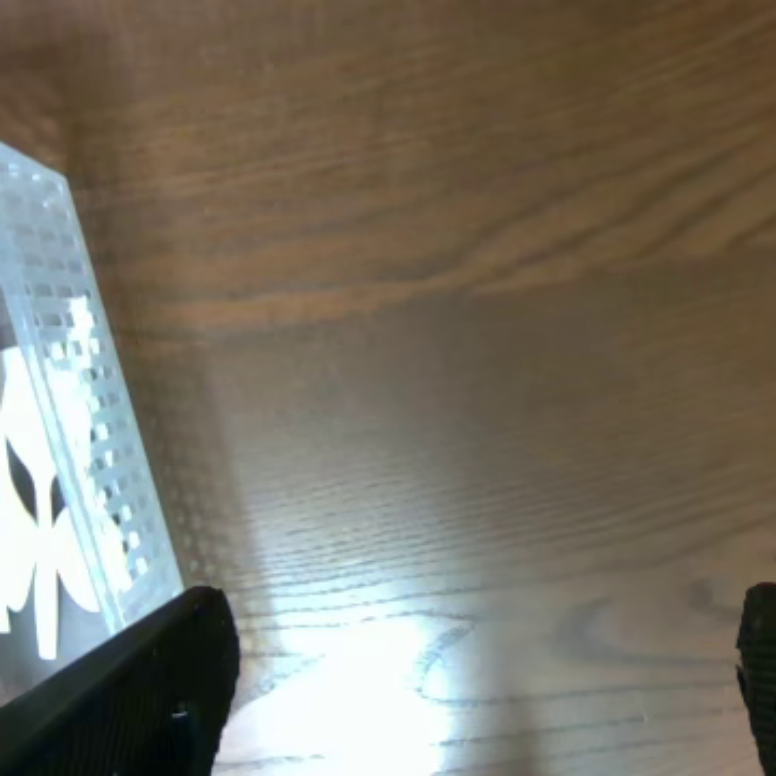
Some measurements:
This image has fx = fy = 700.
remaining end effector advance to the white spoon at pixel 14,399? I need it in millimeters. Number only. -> 247
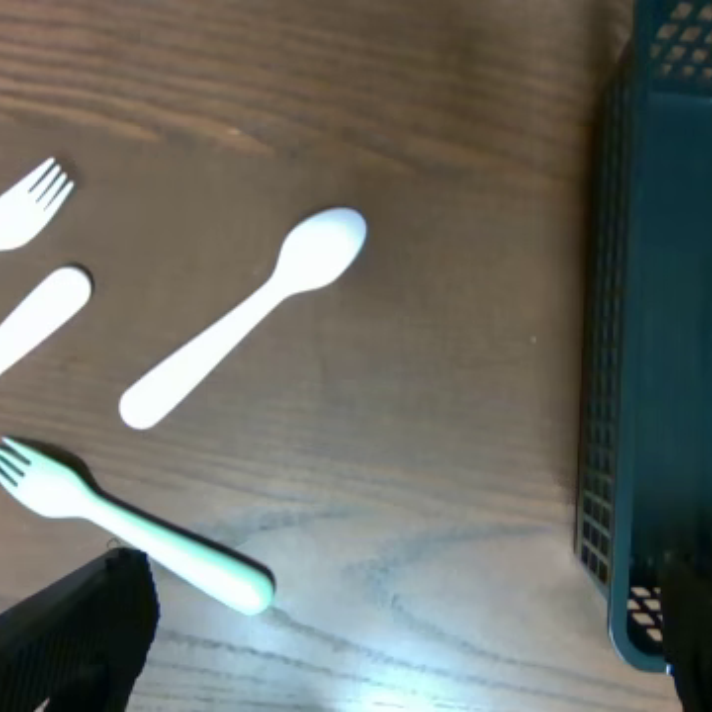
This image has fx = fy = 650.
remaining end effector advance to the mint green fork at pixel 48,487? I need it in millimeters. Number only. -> 185
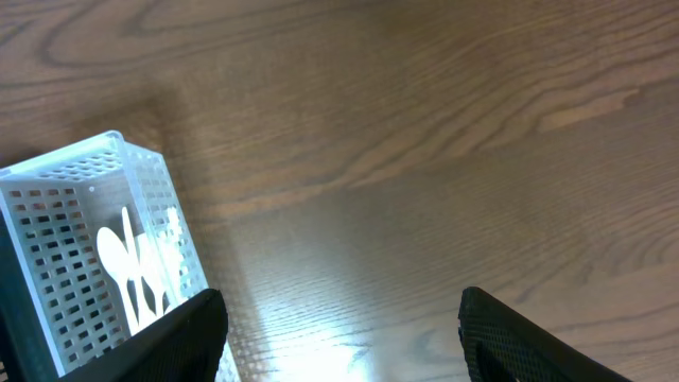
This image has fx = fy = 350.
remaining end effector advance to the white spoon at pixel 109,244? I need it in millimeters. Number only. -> 242
